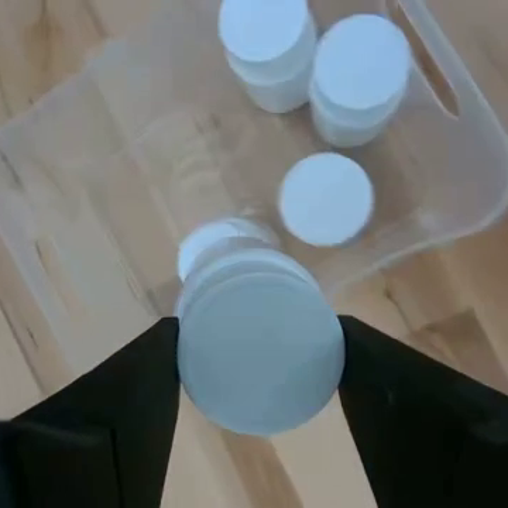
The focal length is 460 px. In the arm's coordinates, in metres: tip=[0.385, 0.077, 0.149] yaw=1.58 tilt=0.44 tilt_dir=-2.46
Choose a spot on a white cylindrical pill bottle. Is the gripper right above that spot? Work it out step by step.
White cylindrical pill bottle: at (257, 346)
Going straight down, the gripper lands at: (262, 337)
Offset right in the picture ≈ 0.002 m
Offset up in the picture ≈ 0.002 m
Picture right, in the arm's axes = (cos(yaw), sin(yaw)) = (cos(1.58), sin(1.58)) = (-0.009, 1.000)
Picture up, in the arm's axes = (-sin(yaw), cos(yaw)) = (-1.000, -0.009)
Move = offset right × picture right + offset up × picture up = 0.002 × (-0.009, 1.000) + 0.002 × (-1.000, -0.009) = (-0.002, 0.002) m
New position = tip + move = (0.385, 0.077) + (-0.002, 0.002) = (0.383, 0.079) m
Distance to move = √((-0.002)² + 0.002²) = 0.003 m
Lined up (within 0.02 m)? 0.003 < 0.02, so yes
